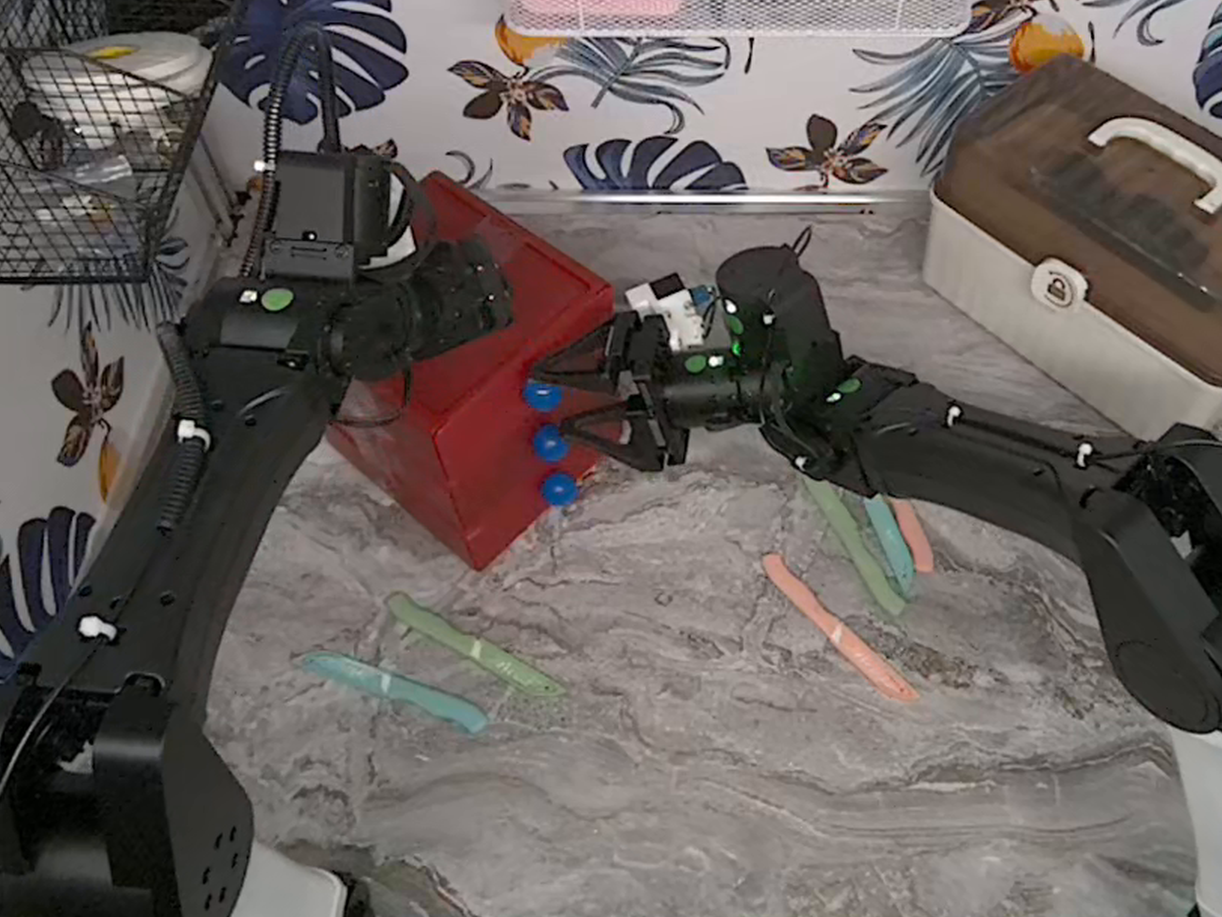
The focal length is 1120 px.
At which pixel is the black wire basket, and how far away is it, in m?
(45, 121), 0.842 m
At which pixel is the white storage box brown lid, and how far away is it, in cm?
(1079, 199), 94.6 cm
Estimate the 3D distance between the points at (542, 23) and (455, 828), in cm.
63.6
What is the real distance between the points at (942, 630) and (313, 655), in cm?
51.7
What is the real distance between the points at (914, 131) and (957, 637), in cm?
55.0
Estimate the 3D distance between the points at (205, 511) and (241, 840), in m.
0.143
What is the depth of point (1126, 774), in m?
0.859
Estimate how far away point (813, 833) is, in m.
0.835
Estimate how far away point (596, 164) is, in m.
1.258
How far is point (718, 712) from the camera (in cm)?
89.2
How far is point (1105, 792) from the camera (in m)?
0.849
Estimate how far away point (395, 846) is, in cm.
82.8
